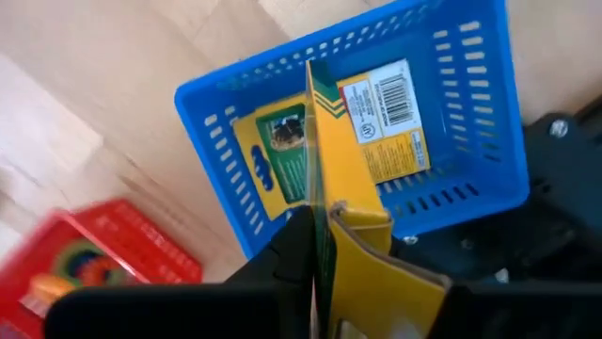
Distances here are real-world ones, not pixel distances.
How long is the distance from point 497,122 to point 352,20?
0.089 meters

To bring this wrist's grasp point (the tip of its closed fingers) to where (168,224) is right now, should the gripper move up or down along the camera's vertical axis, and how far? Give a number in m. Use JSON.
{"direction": "down", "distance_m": 0.025}

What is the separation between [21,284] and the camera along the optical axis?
216 mm

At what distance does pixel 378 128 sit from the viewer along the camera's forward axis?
0.622ft

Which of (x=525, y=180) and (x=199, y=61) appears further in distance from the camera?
(x=199, y=61)

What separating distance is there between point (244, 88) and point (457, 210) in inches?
5.47

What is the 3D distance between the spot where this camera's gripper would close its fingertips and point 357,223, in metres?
0.041

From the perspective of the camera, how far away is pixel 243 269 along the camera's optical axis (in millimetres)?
63

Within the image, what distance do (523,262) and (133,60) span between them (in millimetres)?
258

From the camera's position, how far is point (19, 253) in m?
0.182

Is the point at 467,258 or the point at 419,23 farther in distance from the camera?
the point at 467,258

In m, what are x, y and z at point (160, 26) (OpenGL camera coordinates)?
(-0.087, 0.088, -0.189)

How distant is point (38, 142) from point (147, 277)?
132 mm

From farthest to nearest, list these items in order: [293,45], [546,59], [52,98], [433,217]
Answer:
[52,98], [546,59], [433,217], [293,45]

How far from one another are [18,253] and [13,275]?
0.111 feet

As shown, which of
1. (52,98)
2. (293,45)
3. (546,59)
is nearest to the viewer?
(293,45)

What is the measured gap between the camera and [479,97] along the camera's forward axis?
0.518 feet

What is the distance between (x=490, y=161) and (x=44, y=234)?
0.262 m

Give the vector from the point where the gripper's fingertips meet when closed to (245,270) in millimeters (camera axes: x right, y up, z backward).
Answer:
(-21, -2, 48)

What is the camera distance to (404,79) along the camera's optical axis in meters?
0.180

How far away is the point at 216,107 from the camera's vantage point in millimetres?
166

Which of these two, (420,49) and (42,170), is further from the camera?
(42,170)

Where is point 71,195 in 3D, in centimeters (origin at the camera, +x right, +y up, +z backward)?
(-17.6, -2.1, -23.2)

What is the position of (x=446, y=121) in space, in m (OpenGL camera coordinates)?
(0.093, 0.030, -0.193)

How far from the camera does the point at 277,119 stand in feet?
0.627

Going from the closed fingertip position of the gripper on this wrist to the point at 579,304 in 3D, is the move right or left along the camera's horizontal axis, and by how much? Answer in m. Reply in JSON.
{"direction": "right", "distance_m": 0.021}

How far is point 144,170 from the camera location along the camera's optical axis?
0.731ft
